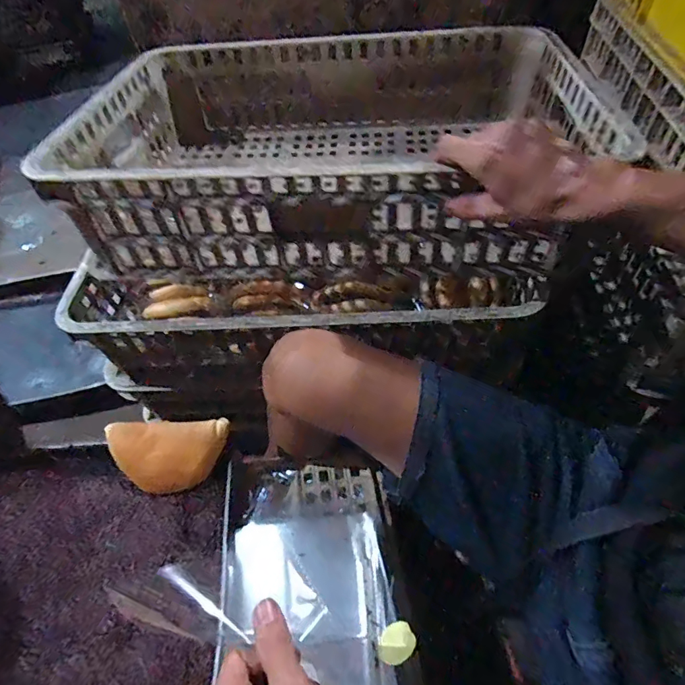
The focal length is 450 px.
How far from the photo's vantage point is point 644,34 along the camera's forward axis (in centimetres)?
60.7

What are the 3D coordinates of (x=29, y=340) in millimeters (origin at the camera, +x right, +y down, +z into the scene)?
(-721, -4, 1033)

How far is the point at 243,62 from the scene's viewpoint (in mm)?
715

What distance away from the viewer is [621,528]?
0.365 meters

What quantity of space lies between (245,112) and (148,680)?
0.789 m

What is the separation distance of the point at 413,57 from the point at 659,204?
0.537 metres

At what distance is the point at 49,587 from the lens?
0.448 m

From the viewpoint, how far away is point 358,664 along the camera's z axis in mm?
419

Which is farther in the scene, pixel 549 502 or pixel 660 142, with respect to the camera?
pixel 660 142

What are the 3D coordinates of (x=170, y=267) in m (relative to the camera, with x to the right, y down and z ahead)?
(-0.199, -0.087, 0.519)

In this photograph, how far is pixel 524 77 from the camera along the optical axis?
2.185ft

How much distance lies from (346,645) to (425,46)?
80.4cm

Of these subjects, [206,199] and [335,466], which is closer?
[206,199]

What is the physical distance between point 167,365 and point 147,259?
15.3 centimetres

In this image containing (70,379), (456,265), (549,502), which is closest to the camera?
(549,502)

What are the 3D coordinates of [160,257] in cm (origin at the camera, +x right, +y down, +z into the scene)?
(-20.6, -9.7, 50.7)

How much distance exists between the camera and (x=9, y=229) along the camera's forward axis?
1346 millimetres

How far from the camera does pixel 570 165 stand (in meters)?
0.350

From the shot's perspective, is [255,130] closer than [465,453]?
No

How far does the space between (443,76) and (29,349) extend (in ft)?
3.352

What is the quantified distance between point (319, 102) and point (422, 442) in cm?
61.3

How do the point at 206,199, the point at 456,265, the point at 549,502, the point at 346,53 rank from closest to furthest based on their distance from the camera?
the point at 549,502
the point at 206,199
the point at 456,265
the point at 346,53

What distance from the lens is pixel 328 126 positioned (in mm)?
771
